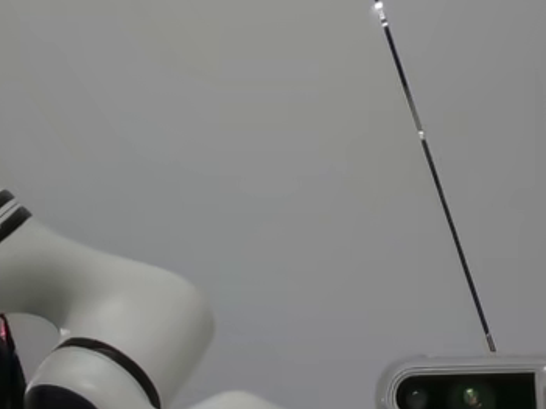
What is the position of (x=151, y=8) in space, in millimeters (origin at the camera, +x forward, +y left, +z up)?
(852, 110, 178)

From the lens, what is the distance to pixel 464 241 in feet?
2.703

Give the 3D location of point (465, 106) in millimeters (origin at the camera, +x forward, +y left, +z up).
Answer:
(815, -169, 86)

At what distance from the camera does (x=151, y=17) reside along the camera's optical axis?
0.852m

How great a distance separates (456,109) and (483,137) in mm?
34

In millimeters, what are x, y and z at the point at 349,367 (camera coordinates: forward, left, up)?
(846, -68, -144)

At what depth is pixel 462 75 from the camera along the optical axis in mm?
814

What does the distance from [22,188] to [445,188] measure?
1.259 feet

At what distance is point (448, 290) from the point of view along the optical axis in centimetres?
82.8

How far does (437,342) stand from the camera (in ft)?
2.731

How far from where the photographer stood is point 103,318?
537mm

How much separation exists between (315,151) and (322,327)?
157 millimetres

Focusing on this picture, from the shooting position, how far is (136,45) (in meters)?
0.856

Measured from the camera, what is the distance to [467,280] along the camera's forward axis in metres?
0.828

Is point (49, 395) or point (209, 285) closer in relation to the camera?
point (49, 395)

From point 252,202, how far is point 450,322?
20.4 cm

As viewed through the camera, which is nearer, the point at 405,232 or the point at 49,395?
the point at 49,395

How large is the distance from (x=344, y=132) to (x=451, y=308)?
0.181 meters

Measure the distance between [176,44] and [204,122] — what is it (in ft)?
0.246

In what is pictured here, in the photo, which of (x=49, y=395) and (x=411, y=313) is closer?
(x=49, y=395)

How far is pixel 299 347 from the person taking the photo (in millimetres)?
851
